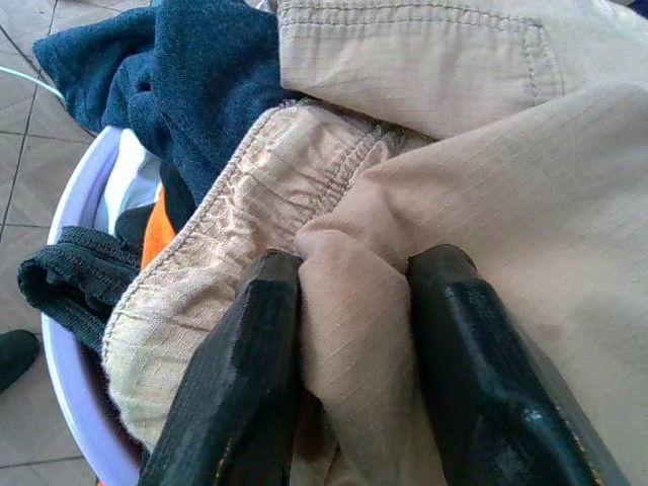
(1) What's the distance from my viewpoint to pixel 593,107?
1: 99 millimeters 2: 180 millimeters
Solution: 1
(2) I want to know how far pixel 131,183 is from the tan garment at 487,173.
1: 637 millimeters 2: 155 millimeters 3: 314 millimeters 4: 76 millimeters
Solution: 2
(3) Which is nearer to us in this shot, the tan garment at 487,173 or pixel 394,429?
1: the tan garment at 487,173 2: pixel 394,429
Solution: 2
